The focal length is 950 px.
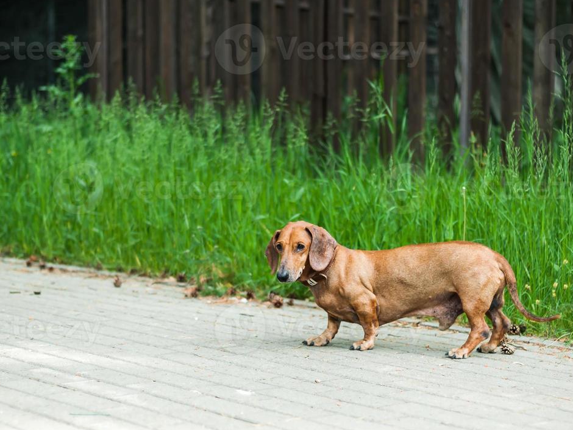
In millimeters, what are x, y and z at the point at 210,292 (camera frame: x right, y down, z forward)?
(-574, 586, 7182)

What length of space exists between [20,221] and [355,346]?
479 cm

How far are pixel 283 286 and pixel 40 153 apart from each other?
363 cm

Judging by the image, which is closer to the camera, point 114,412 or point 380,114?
point 114,412

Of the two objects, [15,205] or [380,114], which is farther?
[15,205]

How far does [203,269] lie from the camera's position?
758cm

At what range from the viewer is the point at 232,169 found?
828 centimetres

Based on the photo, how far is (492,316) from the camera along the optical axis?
5.25m

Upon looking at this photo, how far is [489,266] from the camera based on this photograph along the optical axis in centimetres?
505

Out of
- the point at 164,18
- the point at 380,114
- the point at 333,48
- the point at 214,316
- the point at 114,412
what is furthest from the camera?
the point at 164,18

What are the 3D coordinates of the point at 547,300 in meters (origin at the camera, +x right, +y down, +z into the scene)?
(1.60, 0.52, 5.83)

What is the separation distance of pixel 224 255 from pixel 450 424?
3930 mm

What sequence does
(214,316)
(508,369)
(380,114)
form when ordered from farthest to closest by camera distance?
(380,114)
(214,316)
(508,369)

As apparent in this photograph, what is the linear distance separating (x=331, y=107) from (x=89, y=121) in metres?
2.86

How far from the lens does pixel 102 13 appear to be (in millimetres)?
11669

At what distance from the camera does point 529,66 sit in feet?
42.1

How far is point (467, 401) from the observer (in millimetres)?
4150

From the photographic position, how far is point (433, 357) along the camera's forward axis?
517cm

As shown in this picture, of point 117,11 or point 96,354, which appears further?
point 117,11

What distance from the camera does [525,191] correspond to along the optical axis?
6360mm

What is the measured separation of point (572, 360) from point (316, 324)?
1728 mm

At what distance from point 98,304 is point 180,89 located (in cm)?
476

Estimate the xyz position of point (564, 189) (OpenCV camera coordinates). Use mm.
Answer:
(1811, -163, 6181)
